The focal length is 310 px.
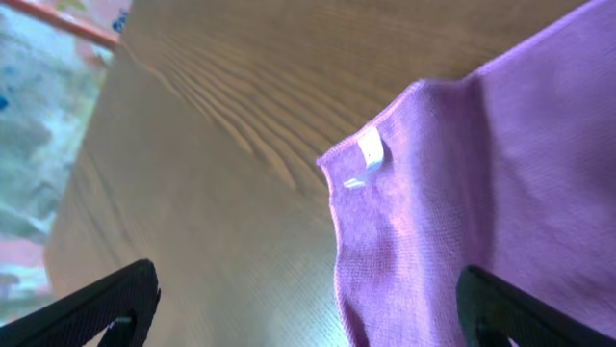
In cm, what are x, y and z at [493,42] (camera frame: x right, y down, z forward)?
(10.2, -7.0, 16.8)

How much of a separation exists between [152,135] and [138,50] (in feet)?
0.550

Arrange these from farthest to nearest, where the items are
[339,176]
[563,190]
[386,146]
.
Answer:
[339,176]
[386,146]
[563,190]

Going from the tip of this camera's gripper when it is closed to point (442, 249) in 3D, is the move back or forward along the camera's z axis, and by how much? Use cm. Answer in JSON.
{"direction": "forward", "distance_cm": 6.5}

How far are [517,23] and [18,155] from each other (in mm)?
988

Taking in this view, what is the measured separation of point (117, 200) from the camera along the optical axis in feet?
1.440

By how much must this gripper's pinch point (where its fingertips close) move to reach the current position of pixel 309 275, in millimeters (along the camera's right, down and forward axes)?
(3, 38, 126)

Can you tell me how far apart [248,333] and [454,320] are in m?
0.161

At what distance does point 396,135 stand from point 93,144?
1.800ft

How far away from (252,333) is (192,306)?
85mm

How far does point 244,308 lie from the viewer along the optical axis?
0.255m

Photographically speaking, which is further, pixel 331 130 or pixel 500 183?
pixel 331 130

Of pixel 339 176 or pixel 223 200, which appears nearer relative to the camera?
pixel 339 176

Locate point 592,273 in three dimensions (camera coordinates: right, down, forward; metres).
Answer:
(0.121, 0.043, 0.131)

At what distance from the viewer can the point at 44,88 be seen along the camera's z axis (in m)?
0.713

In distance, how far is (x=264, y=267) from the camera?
0.813ft

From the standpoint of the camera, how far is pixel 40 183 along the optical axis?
0.796 metres

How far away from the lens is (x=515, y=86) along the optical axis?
0.519ft

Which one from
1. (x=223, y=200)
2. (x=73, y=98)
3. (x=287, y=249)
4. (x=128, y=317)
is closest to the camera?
(x=128, y=317)

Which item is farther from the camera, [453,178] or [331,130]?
[331,130]

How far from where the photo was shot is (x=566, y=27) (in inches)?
5.85

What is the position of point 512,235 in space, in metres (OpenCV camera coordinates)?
(0.100, 0.031, 0.150)

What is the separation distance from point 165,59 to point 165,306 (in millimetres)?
308

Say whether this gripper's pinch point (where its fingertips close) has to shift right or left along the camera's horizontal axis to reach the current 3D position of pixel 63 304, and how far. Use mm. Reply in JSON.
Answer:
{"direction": "left", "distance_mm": 51}

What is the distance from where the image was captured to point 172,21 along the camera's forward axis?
416 millimetres

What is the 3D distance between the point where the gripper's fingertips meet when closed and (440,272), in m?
0.097

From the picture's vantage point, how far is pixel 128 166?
0.435 m
